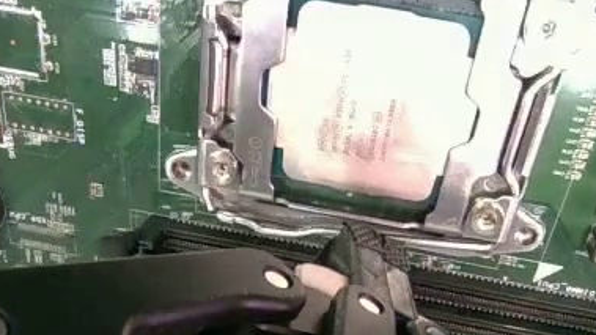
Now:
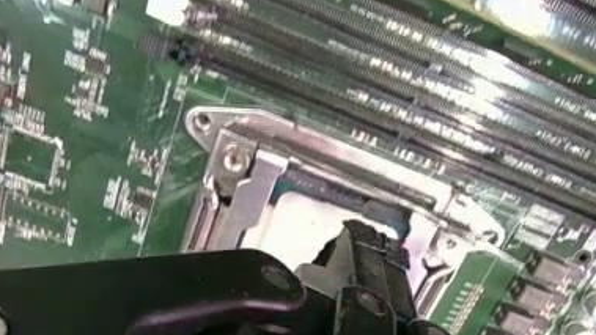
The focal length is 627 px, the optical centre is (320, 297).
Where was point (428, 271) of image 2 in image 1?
[523, 82]
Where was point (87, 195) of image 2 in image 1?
[84, 75]
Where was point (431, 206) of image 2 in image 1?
out of view
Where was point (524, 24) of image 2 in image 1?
out of view
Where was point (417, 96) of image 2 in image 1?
out of view
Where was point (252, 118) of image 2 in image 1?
out of view
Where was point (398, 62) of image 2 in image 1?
out of view
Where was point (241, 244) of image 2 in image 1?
[267, 93]
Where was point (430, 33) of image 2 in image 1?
out of view
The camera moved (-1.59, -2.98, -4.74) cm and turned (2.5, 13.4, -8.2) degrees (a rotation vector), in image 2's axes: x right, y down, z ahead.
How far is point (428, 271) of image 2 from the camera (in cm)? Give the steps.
In image 1: (523, 82)
Lens distortion: small
Without the rotation = (523, 82) rotated by (-2.5, -13.4, 8.2) degrees = (393, 141)
Parallax in y = 141 - 271 = -130 px
Pixels from centre = 141 - 297 = -156 px
Depth = (focal length · move down - pixels from centre · move ahead) / parallax = (627 · (-2.98) - (-156) · (-4.74)) / (-130) = (-1868.46 - 739.44) / (-130) = -2607.9 / (-130) = 20.1 cm
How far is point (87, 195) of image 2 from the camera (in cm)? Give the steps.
In image 1: (84, 75)
Lens distortion: small
Without the rotation = (84, 75) rotated by (-2.5, -13.4, 8.2) degrees = (-59, 35)
Parallax in y = 35 - 195 = -160 px
Pixels from centre = 35 - 297 = -262 px
Depth = (focal length · move down - pixels from centre · move ahead) / parallax = (627 · (-2.98) - (-262) · (-4.74)) / (-160) = (-1868.46 - 1241.88) / (-160) = -3110.34 / (-160) = 19.4 cm
